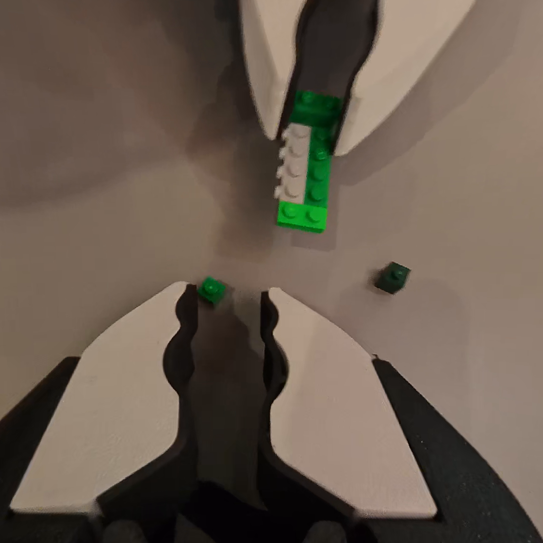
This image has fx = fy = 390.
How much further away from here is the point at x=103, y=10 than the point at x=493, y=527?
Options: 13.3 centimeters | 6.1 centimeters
13.3 centimeters
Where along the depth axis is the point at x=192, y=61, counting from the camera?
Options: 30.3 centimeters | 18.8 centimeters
18.8 centimeters
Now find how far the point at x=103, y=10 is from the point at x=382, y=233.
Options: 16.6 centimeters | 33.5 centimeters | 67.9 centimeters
16.6 centimeters
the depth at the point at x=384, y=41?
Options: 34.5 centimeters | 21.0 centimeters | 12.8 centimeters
12.8 centimeters
